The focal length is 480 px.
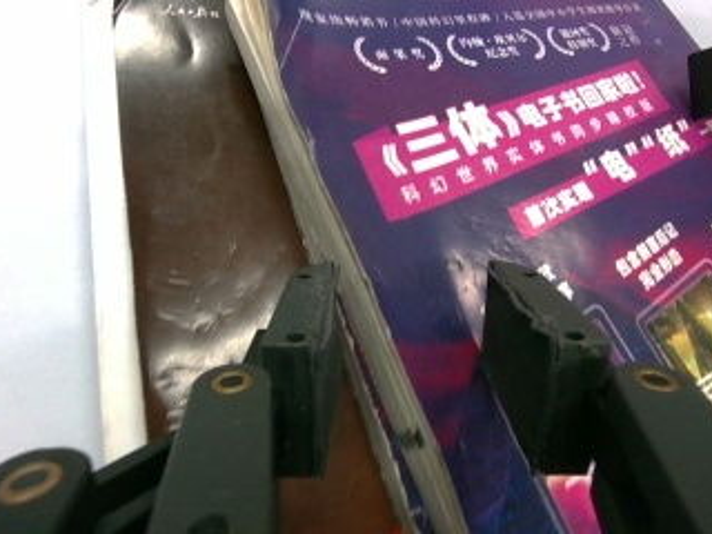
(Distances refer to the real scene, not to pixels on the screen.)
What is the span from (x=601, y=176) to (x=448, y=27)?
0.238 feet

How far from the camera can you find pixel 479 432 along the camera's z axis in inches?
3.61

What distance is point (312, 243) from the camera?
0.359ft

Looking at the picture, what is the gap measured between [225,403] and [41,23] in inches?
5.71

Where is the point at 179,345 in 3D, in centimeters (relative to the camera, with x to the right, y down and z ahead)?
(-4.0, 1.8, 11.2)

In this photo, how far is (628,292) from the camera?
12.8 cm

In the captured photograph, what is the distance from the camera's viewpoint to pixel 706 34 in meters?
0.240

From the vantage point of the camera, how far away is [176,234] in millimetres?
123

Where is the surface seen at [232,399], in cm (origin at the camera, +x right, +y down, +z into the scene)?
(-1.6, 1.7, 6.4)

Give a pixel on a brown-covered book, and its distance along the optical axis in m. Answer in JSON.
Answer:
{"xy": [203, 223], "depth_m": 0.126}

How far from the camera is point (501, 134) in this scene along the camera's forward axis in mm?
146

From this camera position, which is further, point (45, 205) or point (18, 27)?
point (18, 27)

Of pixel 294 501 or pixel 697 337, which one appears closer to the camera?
pixel 294 501

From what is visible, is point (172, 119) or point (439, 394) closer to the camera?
point (439, 394)

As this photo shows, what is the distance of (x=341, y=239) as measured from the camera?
10.2cm

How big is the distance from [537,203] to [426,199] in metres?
0.038

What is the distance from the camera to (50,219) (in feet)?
0.398

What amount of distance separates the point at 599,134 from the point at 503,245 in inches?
2.99
